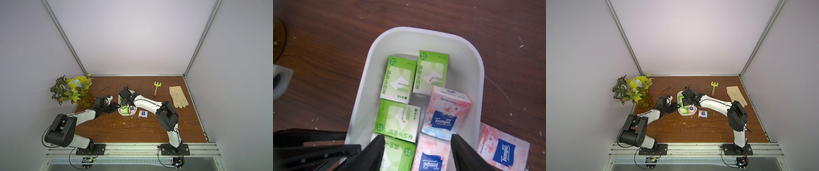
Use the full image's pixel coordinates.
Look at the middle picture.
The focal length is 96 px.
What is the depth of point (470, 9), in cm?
22.5
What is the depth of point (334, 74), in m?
0.216
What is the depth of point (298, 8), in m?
0.248
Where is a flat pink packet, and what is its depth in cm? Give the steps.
Pixel: (430, 153)
Endpoints: (415, 152), (448, 159)
Span in pixels = √((448 − 415)² + (159 − 152)²) = 34 px
Real span ≈ 5.0 cm
Depth = focal length × real span / span in pixels = 96 × 5.0 / 34 = 14.1 cm
